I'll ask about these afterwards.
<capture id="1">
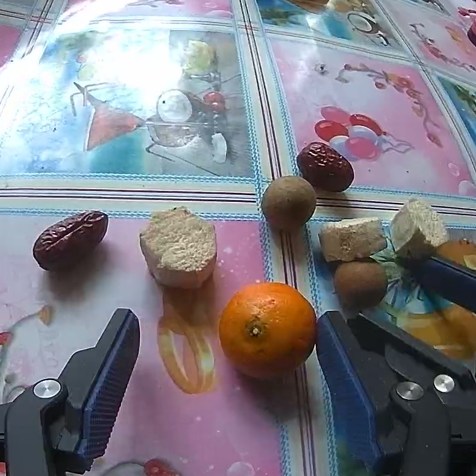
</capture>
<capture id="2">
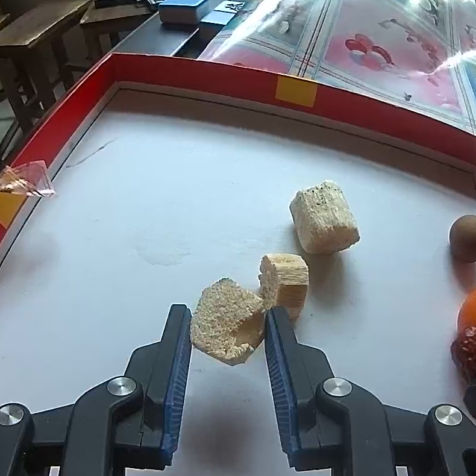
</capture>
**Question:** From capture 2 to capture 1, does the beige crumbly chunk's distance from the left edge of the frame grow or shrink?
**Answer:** Shrink

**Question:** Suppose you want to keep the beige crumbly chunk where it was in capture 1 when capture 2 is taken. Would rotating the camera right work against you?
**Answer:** No

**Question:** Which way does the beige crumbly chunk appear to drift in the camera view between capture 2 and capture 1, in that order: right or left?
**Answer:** Left

